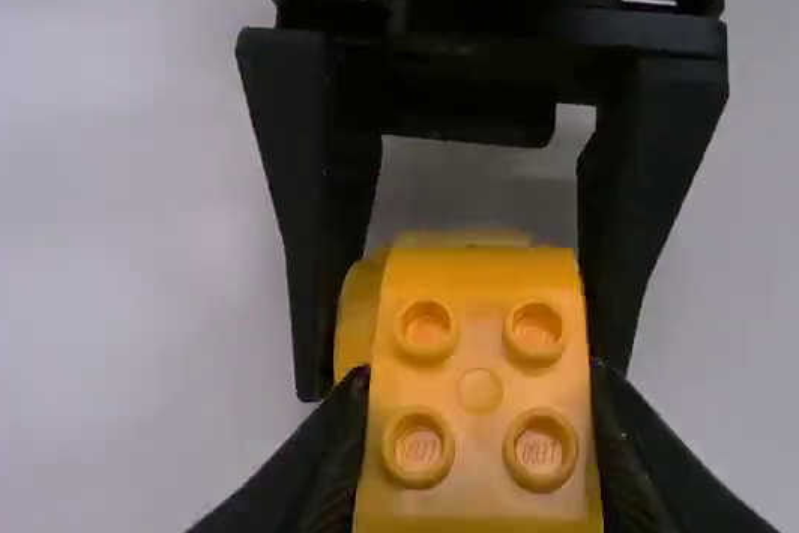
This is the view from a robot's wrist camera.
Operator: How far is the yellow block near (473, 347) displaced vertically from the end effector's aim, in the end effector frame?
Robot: up: 1.2 cm
